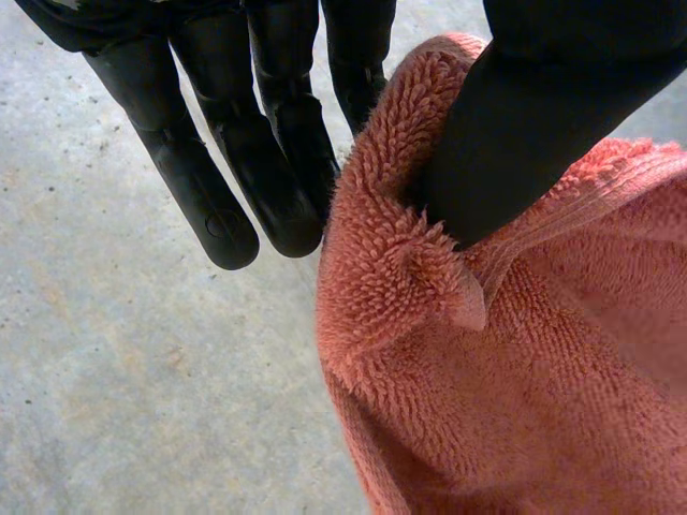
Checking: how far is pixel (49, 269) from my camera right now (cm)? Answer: Somewhere near 64 centimetres.
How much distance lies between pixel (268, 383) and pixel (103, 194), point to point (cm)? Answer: That's roughly 41 centimetres.
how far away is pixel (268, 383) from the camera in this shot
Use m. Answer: It's roughly 0.68 metres from the lens.
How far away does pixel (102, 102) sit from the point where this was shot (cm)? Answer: Roughly 71 centimetres from the viewpoint.
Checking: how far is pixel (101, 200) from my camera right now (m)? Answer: I'd estimate 0.68 metres.
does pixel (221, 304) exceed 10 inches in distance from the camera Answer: yes
